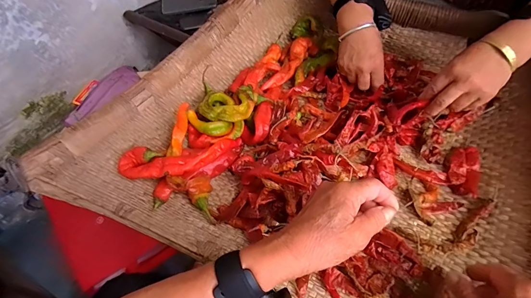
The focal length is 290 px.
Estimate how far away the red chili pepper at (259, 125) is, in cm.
49.7
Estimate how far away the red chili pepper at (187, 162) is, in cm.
43.8
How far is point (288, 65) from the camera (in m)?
0.576
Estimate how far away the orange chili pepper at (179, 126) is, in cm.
45.3
